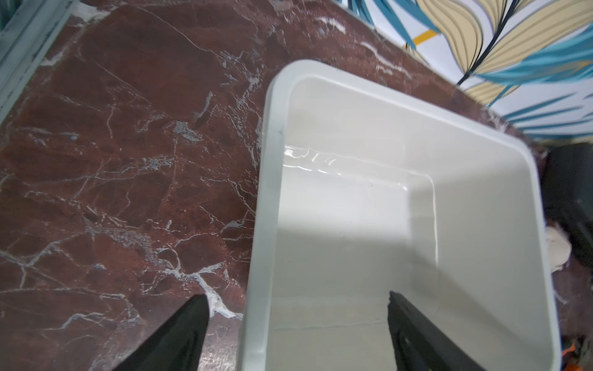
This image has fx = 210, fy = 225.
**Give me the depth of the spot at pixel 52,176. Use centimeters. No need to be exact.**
Approximately 20 cm.

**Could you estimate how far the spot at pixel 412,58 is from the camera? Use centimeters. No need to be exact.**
Approximately 40 cm.

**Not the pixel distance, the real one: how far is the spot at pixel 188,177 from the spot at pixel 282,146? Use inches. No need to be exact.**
Approximately 6 in.

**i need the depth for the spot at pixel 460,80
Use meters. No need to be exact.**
Approximately 0.47 m.

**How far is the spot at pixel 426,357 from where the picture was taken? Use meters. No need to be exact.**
Approximately 0.07 m.

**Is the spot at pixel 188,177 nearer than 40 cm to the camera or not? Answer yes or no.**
Yes.

